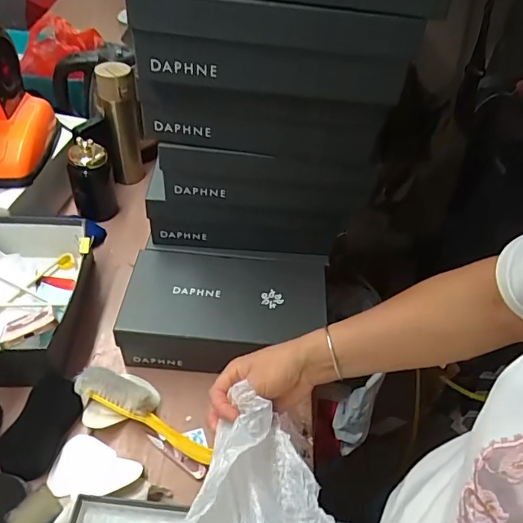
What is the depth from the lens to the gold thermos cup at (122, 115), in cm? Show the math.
Opposite edges: (112, 61), (126, 184)
Physical span parallel to the image plane ≈ 24.9 cm
Span in the image = sqrt((126 - 112)^2 + (184 - 61)^2) = 124 px
Focal length ≈ 470 px
Distance = focal length * physical span / span in the image = 470 * 24.9 / 124 = 94.4 cm
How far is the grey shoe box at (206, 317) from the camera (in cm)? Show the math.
Opposite edges: (121, 305), (326, 322)
Physical span parallel to the image plane ≈ 31.8 cm
Span in the image = sqrt((326 - 121)^2 + (322 - 305)^2) = 206 px
Distance = focal length * physical span / span in the image = 470 * 31.8 / 206 = 72.6 cm
